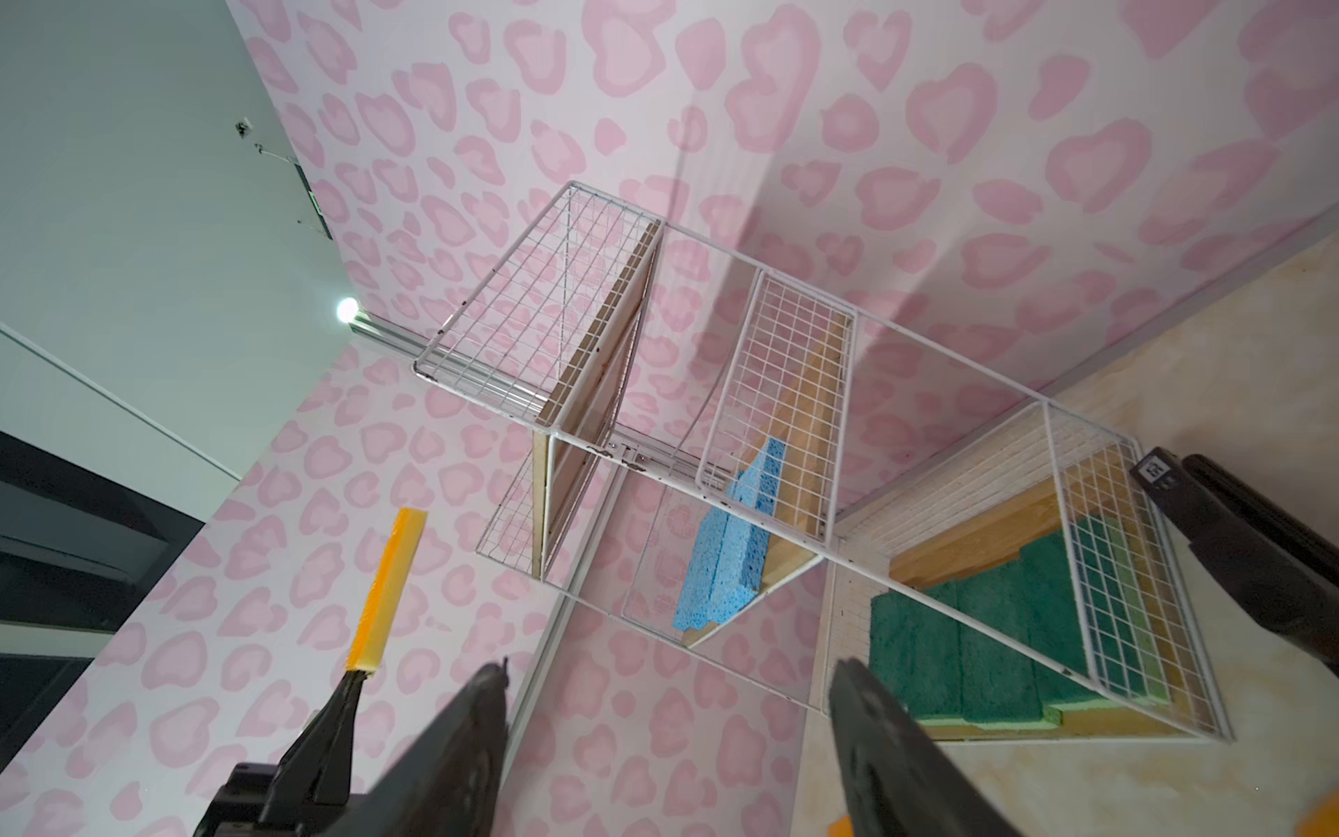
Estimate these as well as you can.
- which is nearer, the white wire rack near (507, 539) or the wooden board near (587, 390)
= wooden board
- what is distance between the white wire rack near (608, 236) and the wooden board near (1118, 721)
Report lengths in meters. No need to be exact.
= 0.59
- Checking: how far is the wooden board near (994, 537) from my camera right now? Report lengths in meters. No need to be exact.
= 0.45
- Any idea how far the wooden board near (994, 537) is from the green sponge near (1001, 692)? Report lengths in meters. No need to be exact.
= 0.14
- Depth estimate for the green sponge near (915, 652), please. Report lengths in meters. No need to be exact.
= 0.47
